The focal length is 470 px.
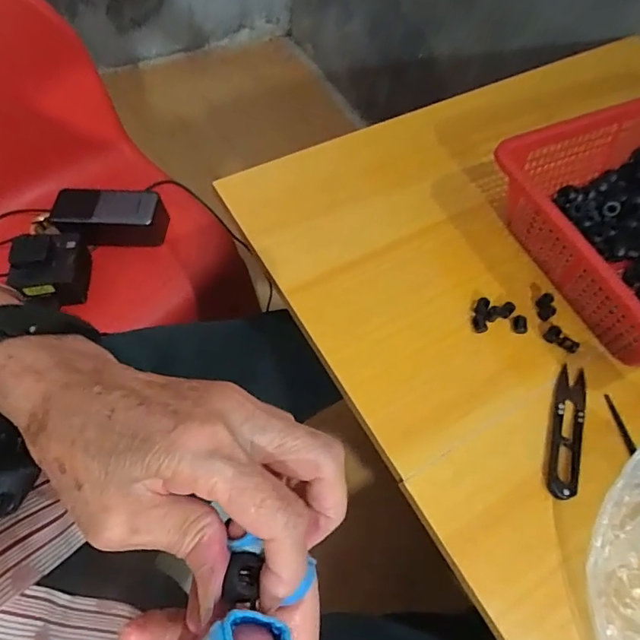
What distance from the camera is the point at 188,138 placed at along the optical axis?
125.5 centimetres

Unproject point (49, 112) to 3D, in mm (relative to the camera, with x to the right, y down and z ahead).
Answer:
(-344, -265, 596)

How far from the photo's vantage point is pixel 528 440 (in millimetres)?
335

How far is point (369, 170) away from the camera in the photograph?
45.2cm

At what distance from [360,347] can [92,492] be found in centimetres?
22.7

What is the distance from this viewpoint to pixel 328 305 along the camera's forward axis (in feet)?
1.232

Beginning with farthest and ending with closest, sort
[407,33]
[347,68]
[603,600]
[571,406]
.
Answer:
[347,68] > [407,33] > [571,406] > [603,600]

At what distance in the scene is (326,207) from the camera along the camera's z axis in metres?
0.425

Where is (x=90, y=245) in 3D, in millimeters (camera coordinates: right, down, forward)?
(-293, -95, 596)

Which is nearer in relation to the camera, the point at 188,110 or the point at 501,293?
the point at 501,293

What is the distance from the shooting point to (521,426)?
0.340 metres

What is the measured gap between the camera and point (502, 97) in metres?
0.517

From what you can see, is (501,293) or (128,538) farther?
(501,293)

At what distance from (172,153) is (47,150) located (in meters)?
0.699

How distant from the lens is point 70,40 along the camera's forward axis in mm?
546

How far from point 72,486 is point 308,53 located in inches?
55.82

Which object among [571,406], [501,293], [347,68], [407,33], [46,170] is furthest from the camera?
[347,68]

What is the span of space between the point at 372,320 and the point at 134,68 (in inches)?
46.96

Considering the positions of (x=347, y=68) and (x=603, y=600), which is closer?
(x=603, y=600)

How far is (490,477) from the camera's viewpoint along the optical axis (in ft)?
1.051

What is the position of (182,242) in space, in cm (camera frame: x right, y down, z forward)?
(-17.9, -10.1, 60.8)

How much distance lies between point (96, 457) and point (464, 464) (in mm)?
243

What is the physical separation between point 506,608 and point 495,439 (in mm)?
103
